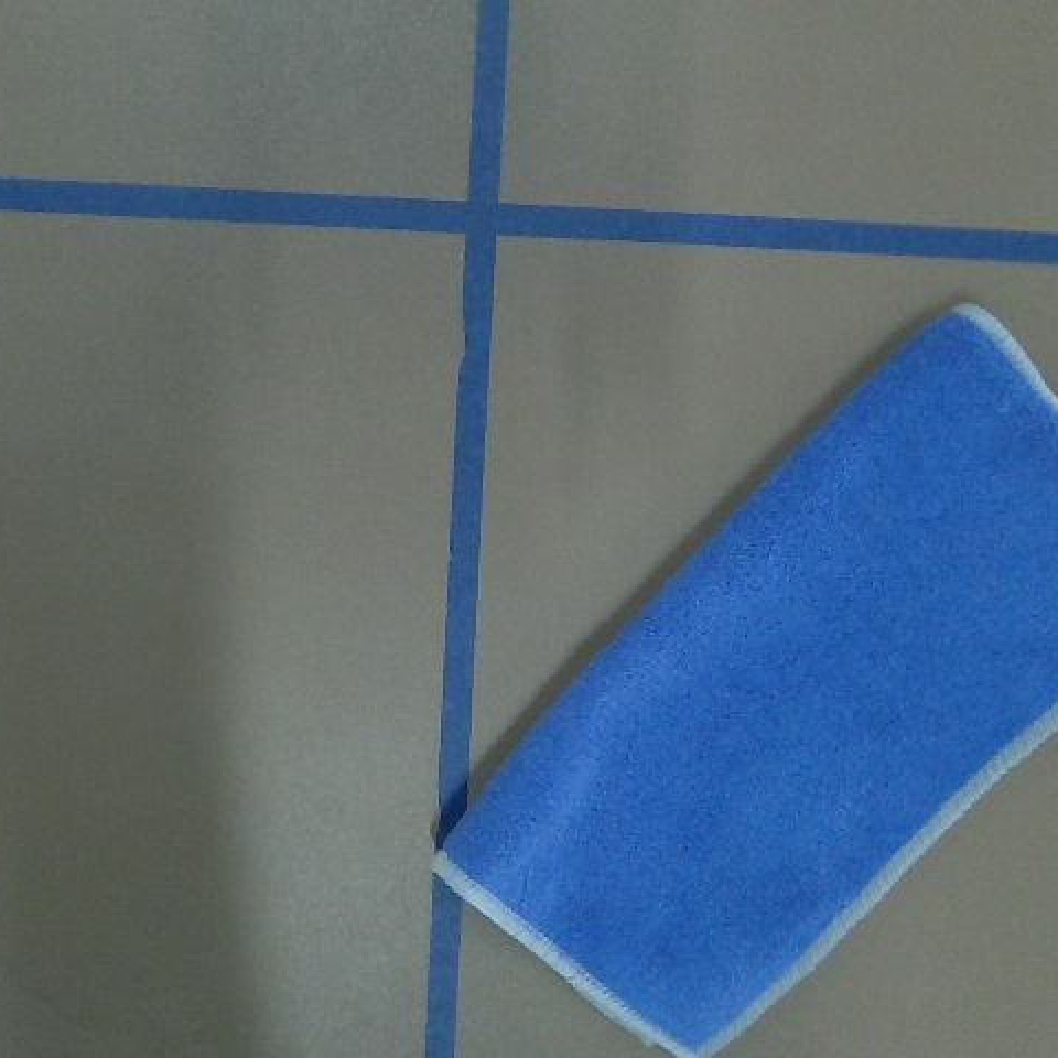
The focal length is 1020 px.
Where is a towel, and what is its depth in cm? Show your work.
Location: (876, 638)
Endpoints: (686, 564), (943, 830)
Apparent size = √((943 − 686)² + (830 − 564)²) = 370 px
Physical size ≈ 12.8 cm
Distance from the camera = focal length × physical size ÷ apparent size = 1020 × 12.8 ÷ 370 = 35.3 cm
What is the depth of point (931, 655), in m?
0.338
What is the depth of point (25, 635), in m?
0.329
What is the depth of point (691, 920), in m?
0.339
